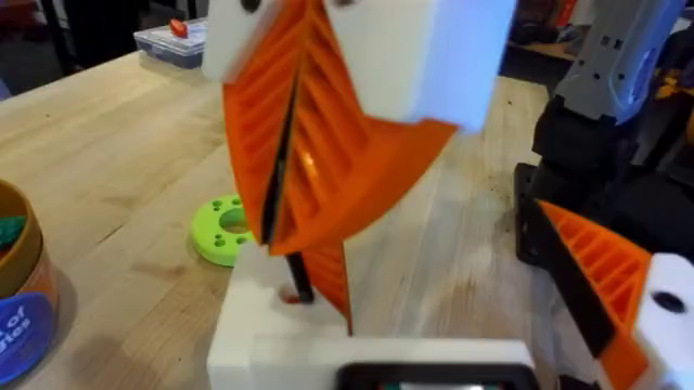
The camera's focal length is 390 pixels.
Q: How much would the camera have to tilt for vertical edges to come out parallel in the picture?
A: approximately 37 deg
